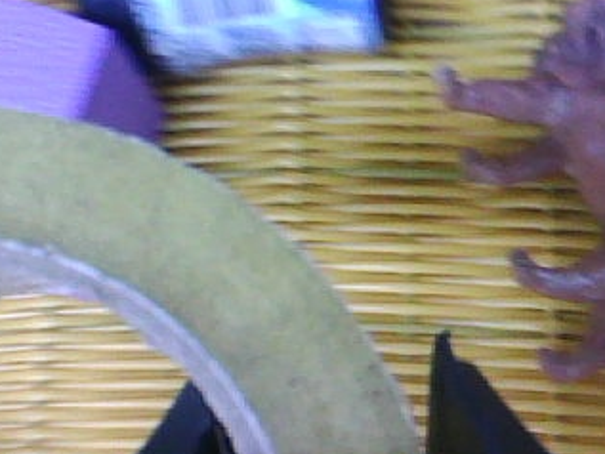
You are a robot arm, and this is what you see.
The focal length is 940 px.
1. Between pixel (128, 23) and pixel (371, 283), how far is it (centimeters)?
9.3 cm.
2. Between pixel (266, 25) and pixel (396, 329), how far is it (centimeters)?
8.7 cm.
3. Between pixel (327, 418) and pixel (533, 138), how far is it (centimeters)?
17.2 cm.
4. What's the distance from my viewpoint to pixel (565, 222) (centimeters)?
25.1 cm.
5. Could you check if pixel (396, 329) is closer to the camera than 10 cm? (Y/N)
N.
